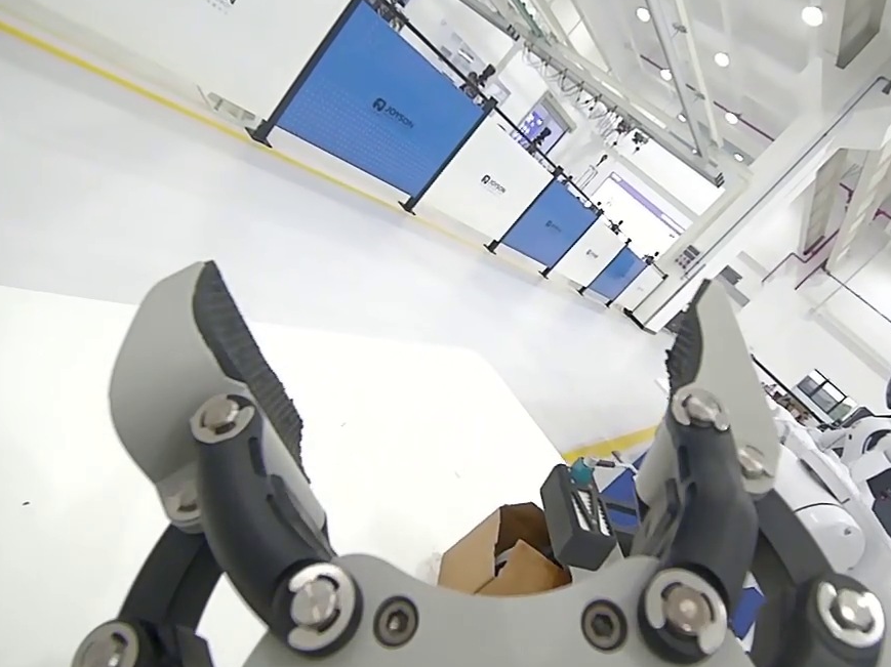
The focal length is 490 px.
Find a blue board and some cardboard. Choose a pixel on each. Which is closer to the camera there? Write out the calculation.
Blue board: at (373, 101), depth ≈ 331.6 cm
Cardboard: at (519, 575), depth ≈ 37.4 cm
Comparison: 37.4 < 331.6
Closer to the camera: cardboard
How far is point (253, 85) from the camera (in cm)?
279.6
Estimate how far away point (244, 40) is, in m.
2.601
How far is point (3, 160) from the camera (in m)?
1.387
